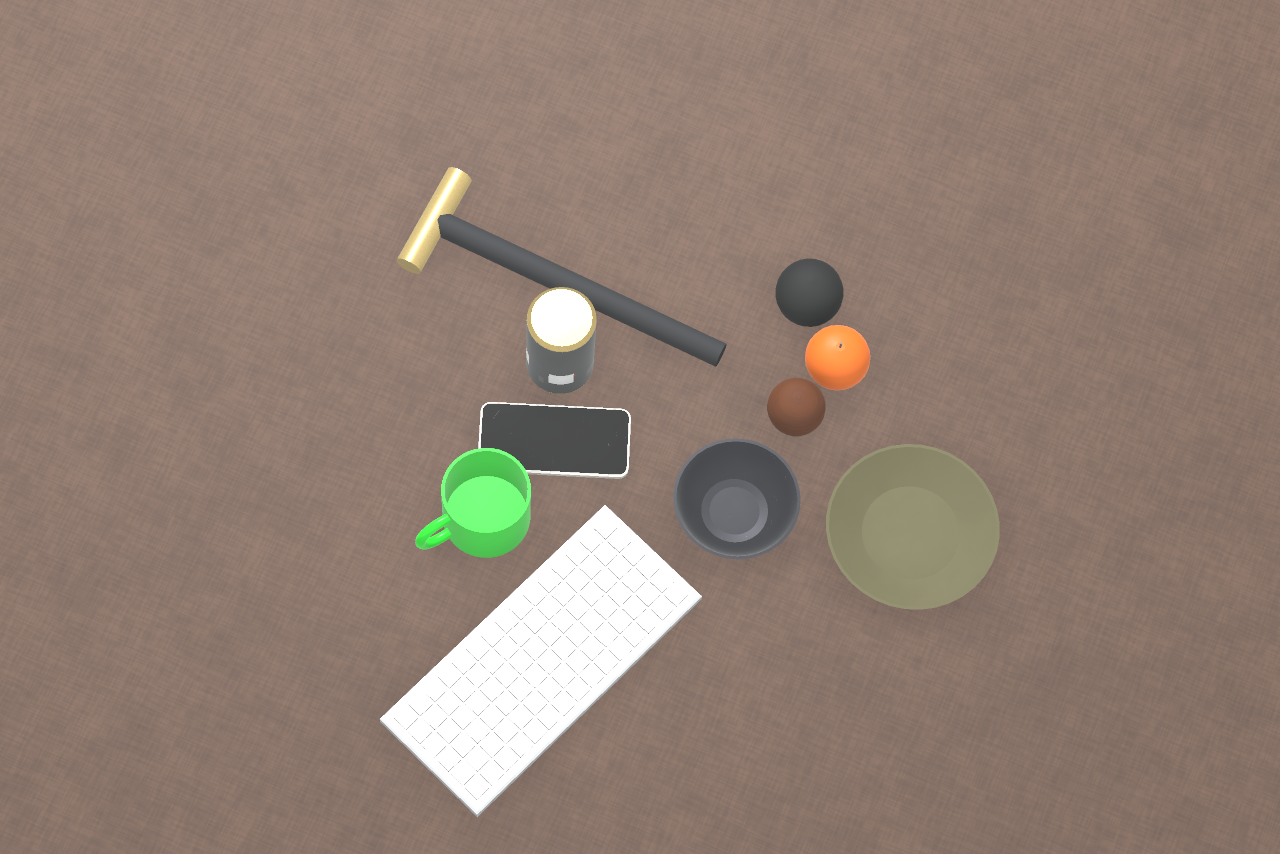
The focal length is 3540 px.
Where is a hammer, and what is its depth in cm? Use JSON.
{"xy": [541, 270], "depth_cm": 346.6}
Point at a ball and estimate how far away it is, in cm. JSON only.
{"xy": [796, 407], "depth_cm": 339.4}
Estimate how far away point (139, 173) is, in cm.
351.3
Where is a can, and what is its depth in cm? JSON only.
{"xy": [560, 340], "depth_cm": 333.7}
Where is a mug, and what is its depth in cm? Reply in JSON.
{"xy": [482, 505], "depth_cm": 340.3}
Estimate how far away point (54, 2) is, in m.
3.573
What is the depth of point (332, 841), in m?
3.289
